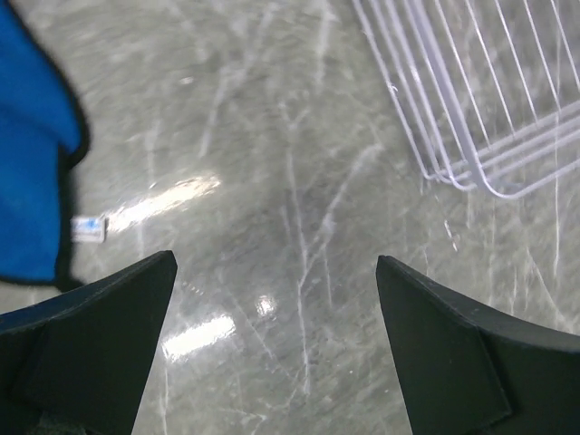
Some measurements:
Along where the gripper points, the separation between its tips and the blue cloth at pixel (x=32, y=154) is 12.8cm.
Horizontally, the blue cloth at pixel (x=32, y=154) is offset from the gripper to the left.
